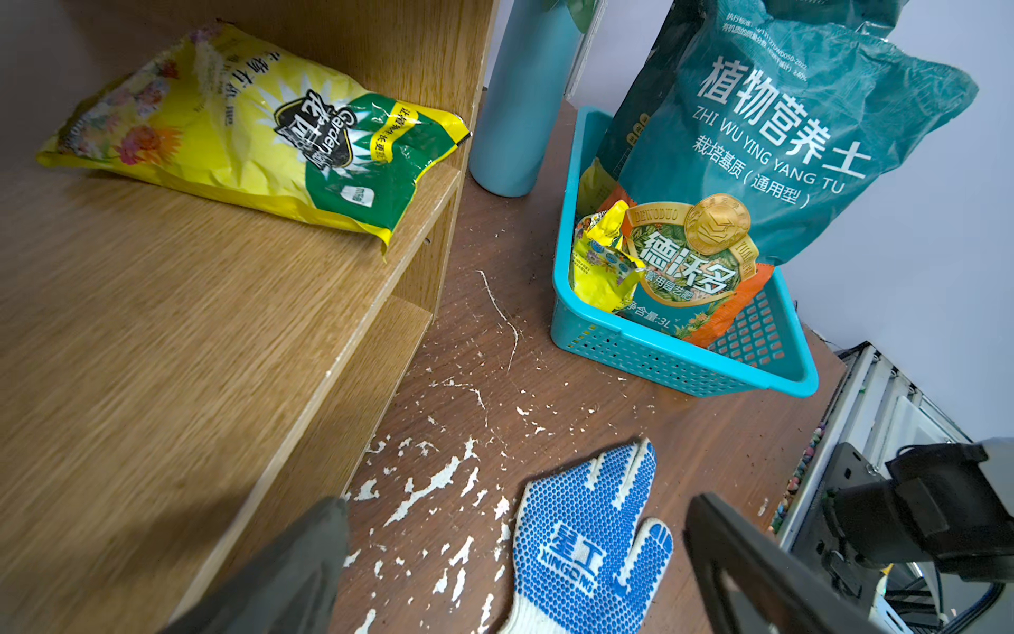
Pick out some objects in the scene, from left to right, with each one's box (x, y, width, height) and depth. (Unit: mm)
1. wooden shelf: [0, 0, 494, 632]; 122 mm
2. yellow and green fertilizer bag: [37, 22, 432, 224]; 148 mm
3. blue cylindrical vase: [469, 0, 112, 197]; 422 mm
4. blue and white glove: [500, 440, 173, 194]; 276 mm
5. teal plastic basket: [551, 108, 268, 290]; 374 mm
6. small yellow packet: [571, 200, 74, 112]; 321 mm
7. teal potting soil bag: [602, 0, 375, 346]; 291 mm

